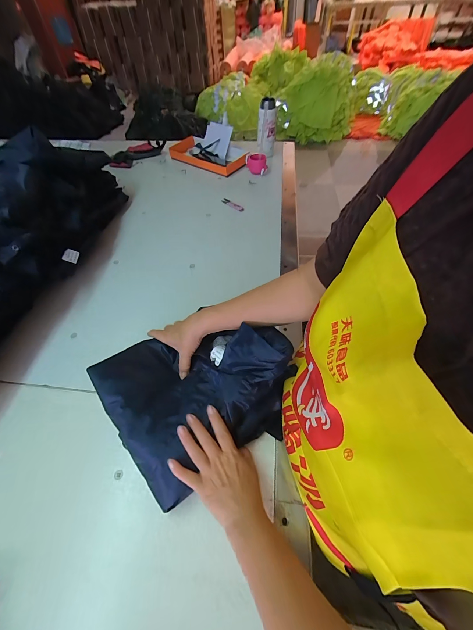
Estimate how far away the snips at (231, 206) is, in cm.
86.0
